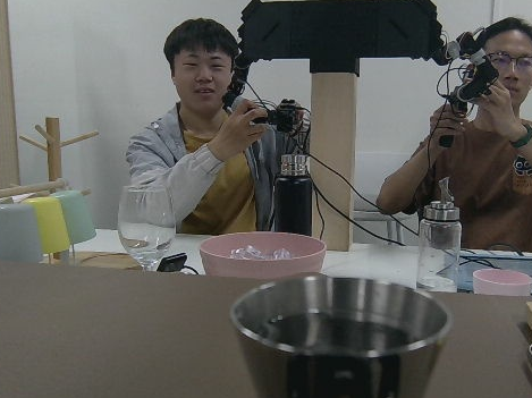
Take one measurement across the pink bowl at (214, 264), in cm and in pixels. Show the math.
True size ≈ 18.0 cm
Edges: (200, 255), (324, 255)
Size in the image = 324 − 200 = 124 px
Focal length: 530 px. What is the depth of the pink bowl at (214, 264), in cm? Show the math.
Depth = focal length × true size / size in the image = 530 × 18.0 / 124 = 76.9 cm
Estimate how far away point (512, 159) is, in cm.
143.9
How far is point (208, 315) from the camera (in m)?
0.49
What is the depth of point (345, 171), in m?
1.18
